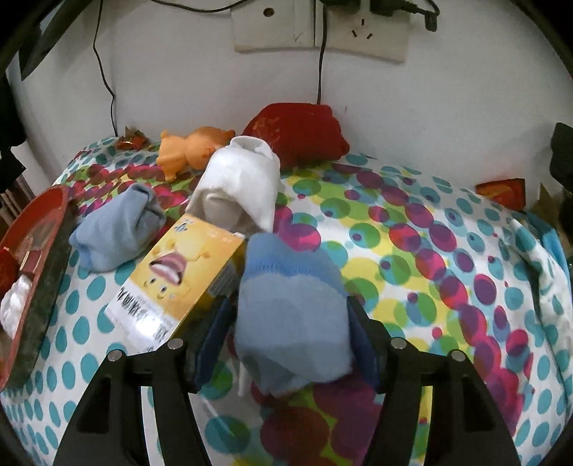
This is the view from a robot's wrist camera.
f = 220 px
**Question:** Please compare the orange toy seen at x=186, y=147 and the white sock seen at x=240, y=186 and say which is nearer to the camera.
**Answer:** white sock

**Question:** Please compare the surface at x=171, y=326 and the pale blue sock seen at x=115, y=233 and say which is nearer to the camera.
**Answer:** surface at x=171, y=326

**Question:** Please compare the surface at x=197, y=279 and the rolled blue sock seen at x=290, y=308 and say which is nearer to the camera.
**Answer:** rolled blue sock seen at x=290, y=308

